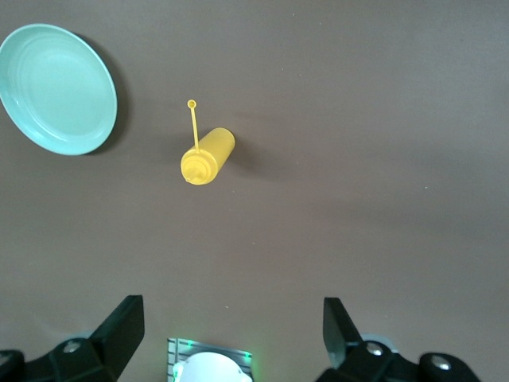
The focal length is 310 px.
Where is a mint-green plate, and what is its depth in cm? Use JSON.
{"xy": [57, 87], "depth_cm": 50.6}
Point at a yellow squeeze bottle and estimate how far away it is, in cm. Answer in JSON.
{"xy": [203, 159], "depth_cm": 37.6}
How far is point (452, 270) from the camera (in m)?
0.566
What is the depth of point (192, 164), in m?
0.377
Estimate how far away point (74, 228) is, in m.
0.616
